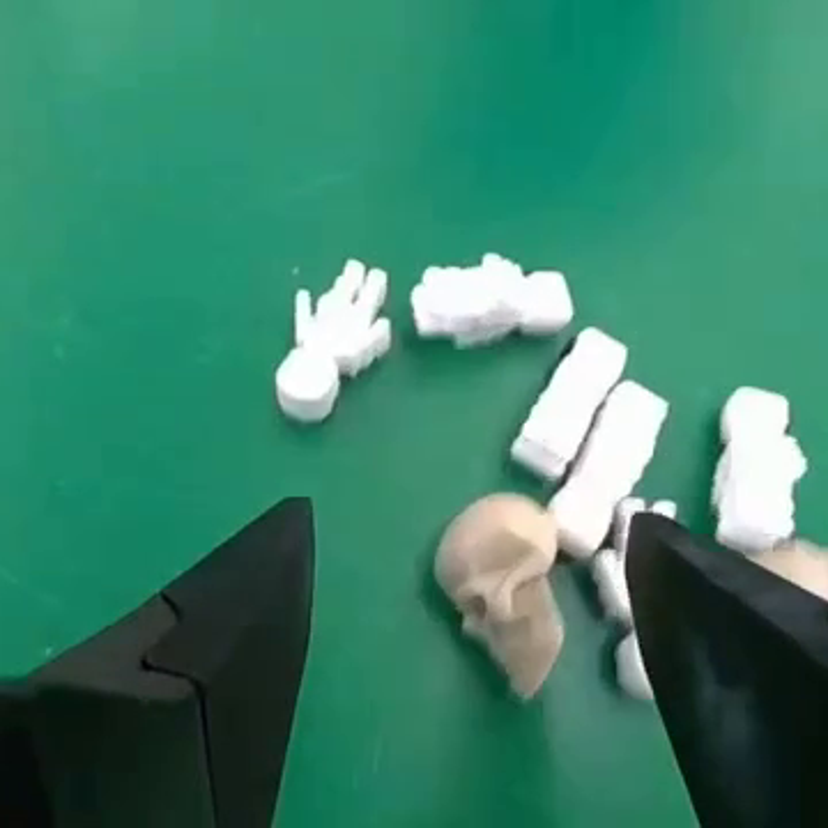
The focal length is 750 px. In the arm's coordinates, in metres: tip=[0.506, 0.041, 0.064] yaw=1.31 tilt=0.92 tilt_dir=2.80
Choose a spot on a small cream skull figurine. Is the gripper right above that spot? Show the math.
Small cream skull figurine: at (500, 541)
Spot straight below the gripper: (441, 604)
Error right in the picture ≈ 0.010 m
Error up in the picture ≈ 0.010 m
Picture right, in the arm's axes = (cos(yaw), sin(yaw)) = (cos(1.31), sin(1.31)) = (0.258, 0.966)
Picture up, in the arm's axes = (-sin(yaw), cos(yaw)) = (-0.966, 0.258)
Move = error right * picture right + error up * picture up = 0.010 * (0.258, 0.966) + 0.010 * (-0.966, 0.258) = (-0.007, 0.012) m
Goal = tip + move = (0.506, 0.041) + (-0.007, 0.012) = (0.499, 0.053) m
Length of the move = sqrt((-0.007)^2 + 0.012^2) = 0.014 m
Lined up (within 0.02 m)? 0.014 < 0.02, so yes
